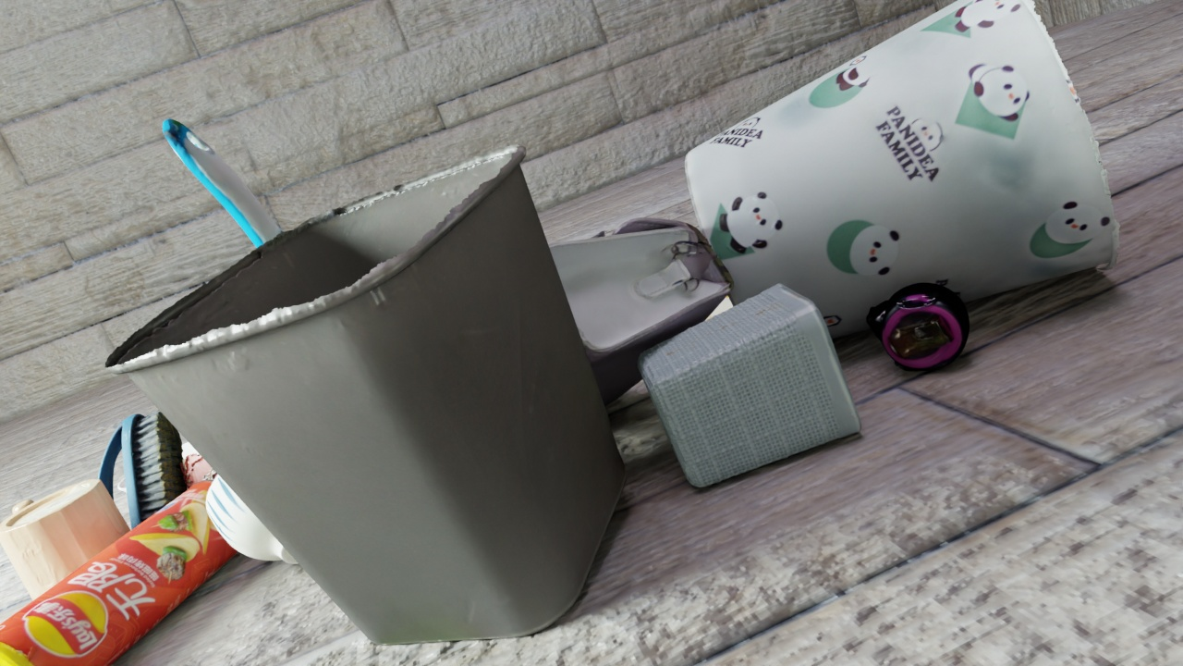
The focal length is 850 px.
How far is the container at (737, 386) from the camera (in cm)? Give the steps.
Edge pixels: (659, 417), (835, 349)
Actual span ≈ 12.2 cm
Span in pixels = sqrt((835 - 659)^2 + (417 - 349)^2) = 189 px
Depth = focal length * actual span / span in pixels = 850 * 12.2 / 189 = 54.9 cm
